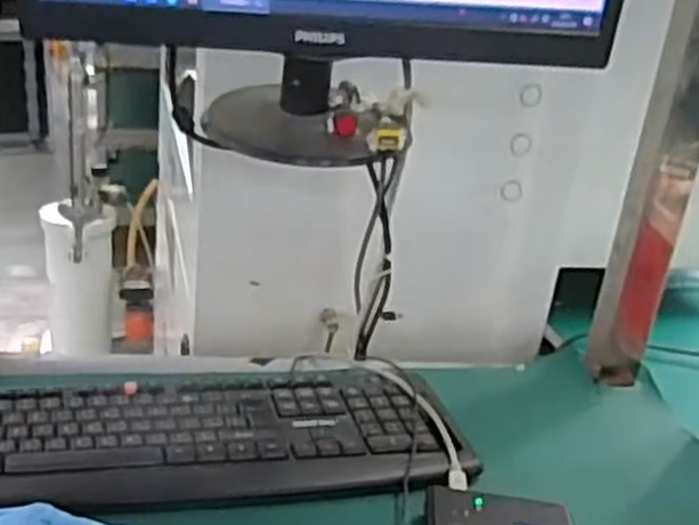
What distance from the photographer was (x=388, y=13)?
2.224ft

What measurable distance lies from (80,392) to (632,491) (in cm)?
44.9

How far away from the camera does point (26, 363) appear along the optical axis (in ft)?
2.627

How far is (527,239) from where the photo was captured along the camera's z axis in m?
1.018

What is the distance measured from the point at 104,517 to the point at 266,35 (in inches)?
14.43

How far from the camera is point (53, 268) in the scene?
2025 mm

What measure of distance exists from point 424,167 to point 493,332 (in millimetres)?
210

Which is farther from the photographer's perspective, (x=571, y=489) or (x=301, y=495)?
(x=571, y=489)

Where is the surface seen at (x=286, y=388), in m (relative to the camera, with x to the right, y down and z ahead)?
(-0.054, 0.108, 0.752)

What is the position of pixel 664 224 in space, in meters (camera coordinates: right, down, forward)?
(0.281, -0.031, 0.870)

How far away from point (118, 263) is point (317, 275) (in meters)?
1.257

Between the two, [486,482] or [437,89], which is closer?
[486,482]

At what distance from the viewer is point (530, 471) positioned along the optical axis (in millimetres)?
734

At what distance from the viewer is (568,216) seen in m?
1.012

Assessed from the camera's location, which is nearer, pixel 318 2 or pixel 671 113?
pixel 318 2

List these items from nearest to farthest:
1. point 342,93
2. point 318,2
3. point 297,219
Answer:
point 318,2
point 342,93
point 297,219

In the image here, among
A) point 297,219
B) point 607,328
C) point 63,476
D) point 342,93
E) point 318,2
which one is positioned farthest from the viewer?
point 297,219

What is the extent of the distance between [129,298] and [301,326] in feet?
4.001

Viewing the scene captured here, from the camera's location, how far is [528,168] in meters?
0.990

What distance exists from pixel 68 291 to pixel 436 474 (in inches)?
59.96

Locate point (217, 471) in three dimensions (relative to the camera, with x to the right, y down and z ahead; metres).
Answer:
(-0.098, 0.156, 0.646)

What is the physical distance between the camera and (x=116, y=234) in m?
2.140

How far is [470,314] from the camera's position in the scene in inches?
40.60
